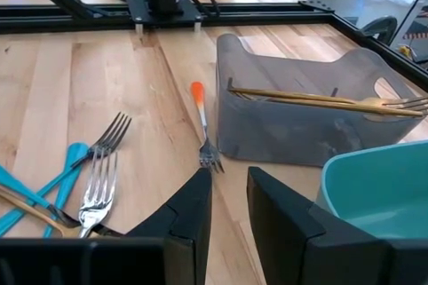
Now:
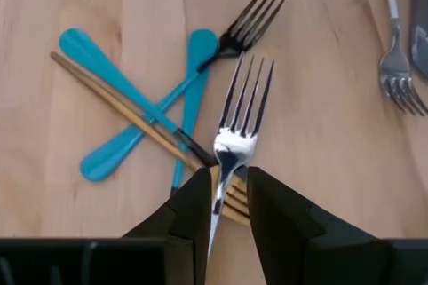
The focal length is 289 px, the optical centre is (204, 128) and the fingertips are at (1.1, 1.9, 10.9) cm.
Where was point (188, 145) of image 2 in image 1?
[59, 215]
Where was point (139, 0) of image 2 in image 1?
[34, 130]
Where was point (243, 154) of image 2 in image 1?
[99, 216]
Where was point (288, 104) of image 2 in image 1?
[137, 183]
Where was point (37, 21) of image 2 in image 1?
out of view
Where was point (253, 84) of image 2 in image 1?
[110, 172]
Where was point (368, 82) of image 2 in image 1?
[192, 162]
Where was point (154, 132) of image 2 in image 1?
[34, 210]
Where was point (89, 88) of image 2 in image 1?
out of view
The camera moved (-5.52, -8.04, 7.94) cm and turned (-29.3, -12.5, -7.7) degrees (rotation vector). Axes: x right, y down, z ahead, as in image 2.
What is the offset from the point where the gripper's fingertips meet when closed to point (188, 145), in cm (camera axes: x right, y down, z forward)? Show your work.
In image 1: (59, 215)
Lens distortion: small
With the camera's turn undone = (59, 215) rotated by (29.3, 12.5, 7.7) degrees = (133, 48)
Parallax in y = 48 - 145 = -97 px
Pixels from centre = 48 - 128 = -80 px
Depth = (focal length * move down - pixels from centre * move ahead) / parallax = (289 * (-8.04) - (-80) * 7.94) / (-97) = (-2323.56 - (-635.2)) / (-97) = -1688.36 / (-97) = 17.4 cm
Right of the camera = (x - centre x) * depth / focal length = (188 - 204) * 17.4 / 289 = -1.0 cm
Down from the camera = (y - centre y) * depth / focal length = (145 - 128) * 17.4 / 289 = 1.0 cm
From the fingertips = (right, down, depth) - fingertips = (-1.0, 1.0, 17.4) - (1.1, 1.9, 10.9) = (-2.1, -0.9, 6.5) cm
Between the fingers? no
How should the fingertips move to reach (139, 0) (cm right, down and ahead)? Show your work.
In image 1: (34, 130)
Lens distortion: small
With the camera's turn undone = (34, 130) rotated by (29.3, 12.5, 7.7) degrees = (104, -45)
Parallax in y = -45 - 0 = -45 px
Pixels from centre = -45 - 128 = -173 px
Depth = (focal length * move down - pixels from centre * move ahead) / parallax = (289 * (-8.04) - (-173) * 7.94) / (-45) = (-2323.56 - (-1373.62)) / (-45) = -949.94 / (-45) = 21.1 cm
Right of the camera = (x - centre x) * depth / focal length = (139 - 204) * 21.1 / 289 = -4.7 cm
Down from the camera = (y - centre y) * depth / focal length = (0 - 128) * 21.1 / 289 = -9.3 cm
From the fingertips = (right, down, depth) - fingertips = (-4.7, -9.3, 21.1) - (1.1, 1.9, 10.9) = (-5.8, -11.2, 10.2) cm
Between the fingers? no
